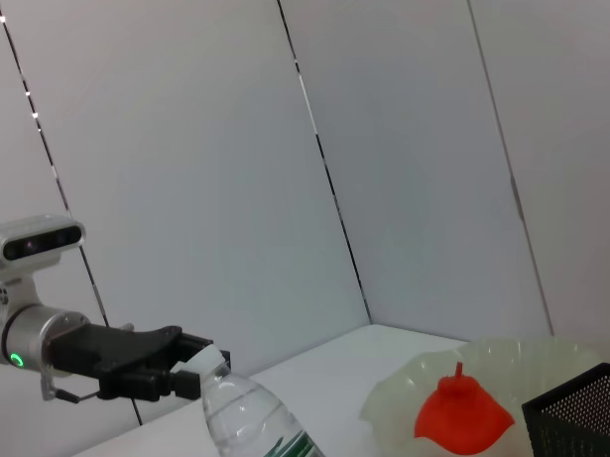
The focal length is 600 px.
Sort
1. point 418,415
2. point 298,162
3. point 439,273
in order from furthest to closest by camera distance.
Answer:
point 298,162
point 439,273
point 418,415

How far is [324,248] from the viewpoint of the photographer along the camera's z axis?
0.998 m

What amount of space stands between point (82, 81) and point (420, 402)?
62.8 centimetres

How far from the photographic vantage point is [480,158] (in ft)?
2.219

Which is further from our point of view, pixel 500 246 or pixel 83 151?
pixel 83 151

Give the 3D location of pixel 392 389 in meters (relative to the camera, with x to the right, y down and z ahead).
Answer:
(0.086, 0.158, 0.588)

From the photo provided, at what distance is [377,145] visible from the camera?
33.46 inches

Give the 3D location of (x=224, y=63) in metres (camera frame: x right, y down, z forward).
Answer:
(-0.124, -0.254, 0.935)

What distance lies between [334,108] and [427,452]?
581 mm

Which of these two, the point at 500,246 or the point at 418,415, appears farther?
the point at 500,246

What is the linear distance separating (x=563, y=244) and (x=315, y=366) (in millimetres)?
417

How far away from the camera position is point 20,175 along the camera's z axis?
82.2cm

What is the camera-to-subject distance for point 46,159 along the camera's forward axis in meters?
0.837

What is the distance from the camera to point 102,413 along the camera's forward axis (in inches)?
33.91

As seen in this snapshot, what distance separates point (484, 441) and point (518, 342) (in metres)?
0.168

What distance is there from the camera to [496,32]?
0.605m

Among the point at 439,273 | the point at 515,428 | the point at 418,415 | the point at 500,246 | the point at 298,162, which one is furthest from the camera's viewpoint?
the point at 298,162

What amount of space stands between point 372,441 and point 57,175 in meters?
0.553

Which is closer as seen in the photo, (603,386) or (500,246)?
(603,386)

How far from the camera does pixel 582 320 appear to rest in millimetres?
618

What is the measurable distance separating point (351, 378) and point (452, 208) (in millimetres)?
261

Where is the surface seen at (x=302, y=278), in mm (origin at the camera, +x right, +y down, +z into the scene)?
(-5, 81, 982)

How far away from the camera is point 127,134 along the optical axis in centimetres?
87.9
